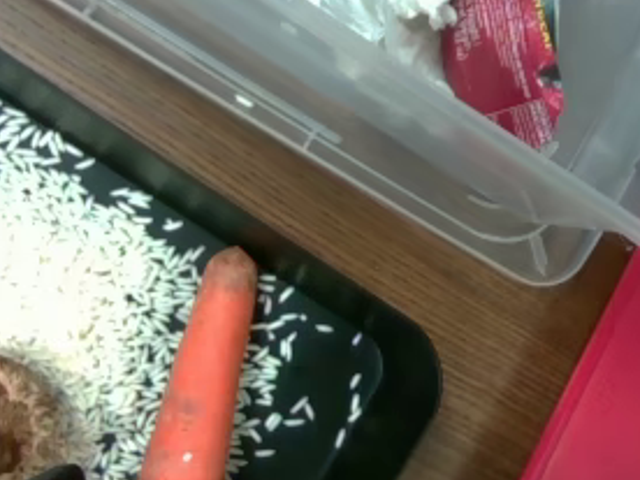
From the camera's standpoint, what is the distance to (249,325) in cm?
26.6

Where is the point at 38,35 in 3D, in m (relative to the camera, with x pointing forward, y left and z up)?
(0.272, 0.091, 0.068)

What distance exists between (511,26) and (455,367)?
0.13 metres

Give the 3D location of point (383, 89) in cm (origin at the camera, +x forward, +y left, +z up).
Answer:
(21.1, -1.8, 4.2)

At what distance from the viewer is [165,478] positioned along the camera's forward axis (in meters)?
0.25

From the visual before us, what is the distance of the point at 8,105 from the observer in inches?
10.58

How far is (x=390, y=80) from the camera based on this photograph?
0.19m

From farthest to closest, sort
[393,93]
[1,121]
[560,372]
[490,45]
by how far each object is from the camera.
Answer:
[560,372], [1,121], [490,45], [393,93]

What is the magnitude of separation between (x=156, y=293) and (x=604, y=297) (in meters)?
0.18

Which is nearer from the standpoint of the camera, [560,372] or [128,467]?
[128,467]

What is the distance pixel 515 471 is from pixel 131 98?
203 mm

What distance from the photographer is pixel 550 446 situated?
296 mm

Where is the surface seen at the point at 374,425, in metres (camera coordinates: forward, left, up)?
(0.279, -0.021, -0.068)

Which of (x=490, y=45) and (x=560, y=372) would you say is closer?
(x=490, y=45)

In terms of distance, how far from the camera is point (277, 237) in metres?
0.26

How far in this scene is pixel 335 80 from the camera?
0.835 ft

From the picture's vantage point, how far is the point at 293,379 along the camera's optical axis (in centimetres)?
28.0

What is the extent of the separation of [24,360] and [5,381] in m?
0.02

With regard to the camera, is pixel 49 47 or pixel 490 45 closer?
pixel 490 45

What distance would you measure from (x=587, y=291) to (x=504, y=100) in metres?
0.10

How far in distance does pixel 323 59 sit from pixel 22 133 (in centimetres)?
10.5

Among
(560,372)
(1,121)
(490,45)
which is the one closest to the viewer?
(490,45)

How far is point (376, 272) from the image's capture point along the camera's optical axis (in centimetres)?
28.9
